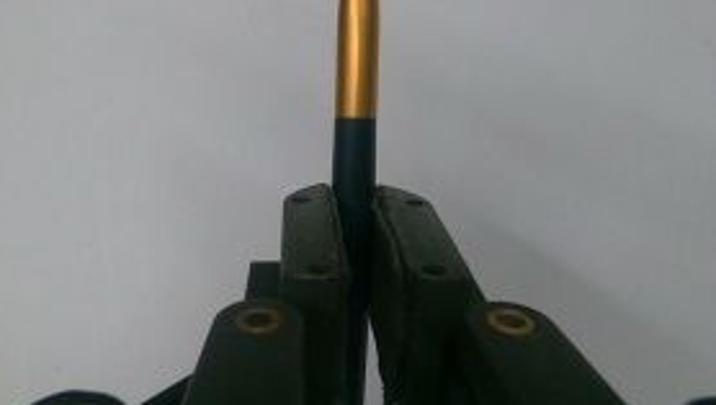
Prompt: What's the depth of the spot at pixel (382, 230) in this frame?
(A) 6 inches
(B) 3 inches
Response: (B)

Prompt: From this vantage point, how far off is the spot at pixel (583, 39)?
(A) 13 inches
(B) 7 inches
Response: (B)

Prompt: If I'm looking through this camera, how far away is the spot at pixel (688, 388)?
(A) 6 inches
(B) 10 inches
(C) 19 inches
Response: (A)

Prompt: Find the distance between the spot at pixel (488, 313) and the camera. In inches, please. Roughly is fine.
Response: 3 inches

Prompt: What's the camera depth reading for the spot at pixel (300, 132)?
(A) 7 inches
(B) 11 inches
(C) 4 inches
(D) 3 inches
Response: (A)

